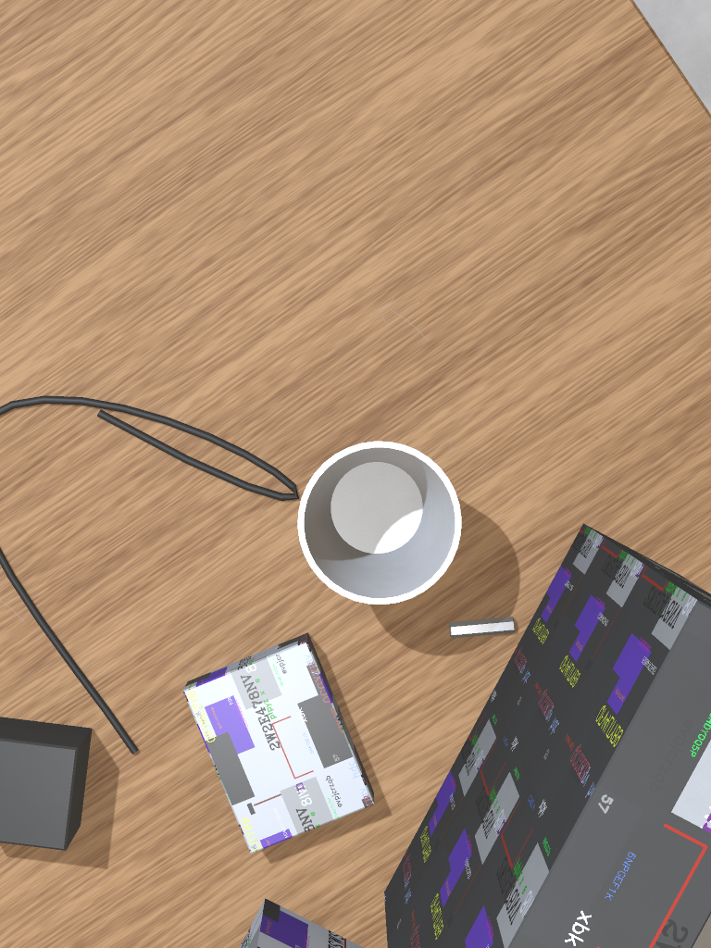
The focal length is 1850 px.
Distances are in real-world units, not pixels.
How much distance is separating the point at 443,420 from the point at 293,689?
0.158 meters

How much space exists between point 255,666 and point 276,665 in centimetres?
1.1

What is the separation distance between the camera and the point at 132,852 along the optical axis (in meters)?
0.969

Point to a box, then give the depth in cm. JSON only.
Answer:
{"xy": [279, 742], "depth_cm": 93.6}

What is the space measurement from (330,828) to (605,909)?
13.25 inches

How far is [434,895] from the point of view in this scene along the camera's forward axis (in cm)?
83.0

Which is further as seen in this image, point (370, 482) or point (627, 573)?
point (370, 482)

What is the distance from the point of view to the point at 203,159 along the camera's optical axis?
94.8cm

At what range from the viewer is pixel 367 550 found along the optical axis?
0.956m

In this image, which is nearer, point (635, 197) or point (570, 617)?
point (570, 617)

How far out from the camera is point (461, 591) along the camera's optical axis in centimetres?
96.1

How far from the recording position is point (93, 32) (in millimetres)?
944

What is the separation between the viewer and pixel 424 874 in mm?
882

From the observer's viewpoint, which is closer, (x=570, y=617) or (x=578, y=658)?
(x=578, y=658)

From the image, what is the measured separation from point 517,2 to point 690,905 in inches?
19.39

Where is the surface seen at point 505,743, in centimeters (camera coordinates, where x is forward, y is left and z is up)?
(85.4, -6.9, -12.5)

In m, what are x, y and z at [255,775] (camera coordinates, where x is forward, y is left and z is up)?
(0.937, 0.051, -0.153)

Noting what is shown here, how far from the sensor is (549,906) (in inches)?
25.54
